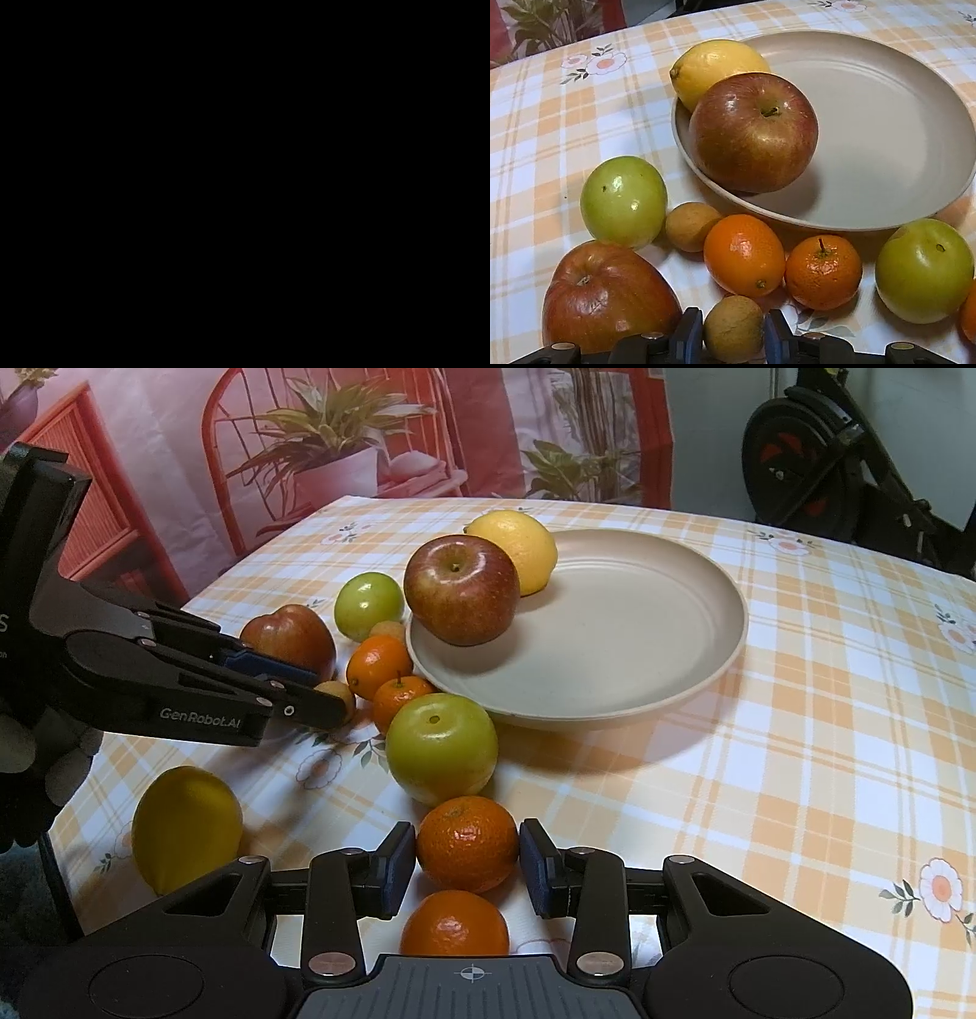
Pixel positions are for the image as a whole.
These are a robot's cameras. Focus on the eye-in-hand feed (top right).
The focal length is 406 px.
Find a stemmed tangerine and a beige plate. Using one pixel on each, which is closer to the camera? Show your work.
Stemmed tangerine: pixel (824, 271), depth ≈ 17.2 cm
Beige plate: pixel (912, 138), depth ≈ 24.9 cm
Depths: 17.2 < 24.9
Answer: stemmed tangerine
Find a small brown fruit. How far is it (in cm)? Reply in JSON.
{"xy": [734, 328], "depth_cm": 15.5}
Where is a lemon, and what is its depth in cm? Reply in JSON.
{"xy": [717, 67], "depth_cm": 21.9}
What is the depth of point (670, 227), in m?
0.197
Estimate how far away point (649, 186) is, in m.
0.194
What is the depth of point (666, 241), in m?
0.215
